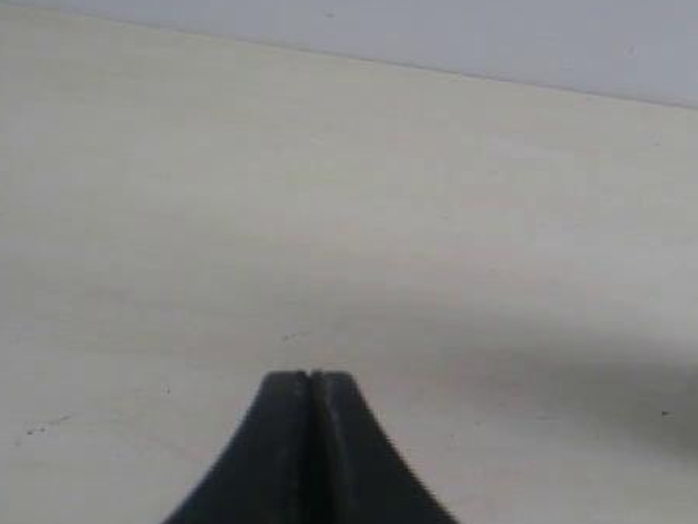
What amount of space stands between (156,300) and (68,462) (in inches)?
4.10

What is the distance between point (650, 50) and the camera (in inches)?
26.00

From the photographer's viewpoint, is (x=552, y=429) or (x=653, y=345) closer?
(x=552, y=429)

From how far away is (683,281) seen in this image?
479mm

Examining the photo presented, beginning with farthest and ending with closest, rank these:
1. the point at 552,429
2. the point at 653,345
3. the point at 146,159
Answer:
the point at 146,159, the point at 653,345, the point at 552,429

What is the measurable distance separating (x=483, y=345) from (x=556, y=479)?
0.081 m

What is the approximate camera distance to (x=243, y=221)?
465 millimetres

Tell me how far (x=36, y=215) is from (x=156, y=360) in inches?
5.39

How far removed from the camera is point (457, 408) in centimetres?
37.1

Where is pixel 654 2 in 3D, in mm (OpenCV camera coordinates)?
(246, -210, 634)

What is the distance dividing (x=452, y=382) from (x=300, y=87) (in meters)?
0.326

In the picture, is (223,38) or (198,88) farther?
(223,38)

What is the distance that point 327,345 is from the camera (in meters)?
0.391

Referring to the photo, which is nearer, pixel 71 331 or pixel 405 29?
pixel 71 331

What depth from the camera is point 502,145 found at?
0.590 m

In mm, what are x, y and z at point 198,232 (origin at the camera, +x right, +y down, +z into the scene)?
(-89, -17, 450)

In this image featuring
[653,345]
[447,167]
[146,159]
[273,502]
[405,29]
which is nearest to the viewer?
[273,502]

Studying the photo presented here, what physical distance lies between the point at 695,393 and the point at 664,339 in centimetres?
3.8

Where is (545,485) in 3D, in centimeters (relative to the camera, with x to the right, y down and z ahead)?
(8.4, 9.6, 34.4)

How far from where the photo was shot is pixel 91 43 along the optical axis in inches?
25.02

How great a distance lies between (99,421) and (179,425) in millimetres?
34

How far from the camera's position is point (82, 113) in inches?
21.22

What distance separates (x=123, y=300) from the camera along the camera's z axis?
1.297ft
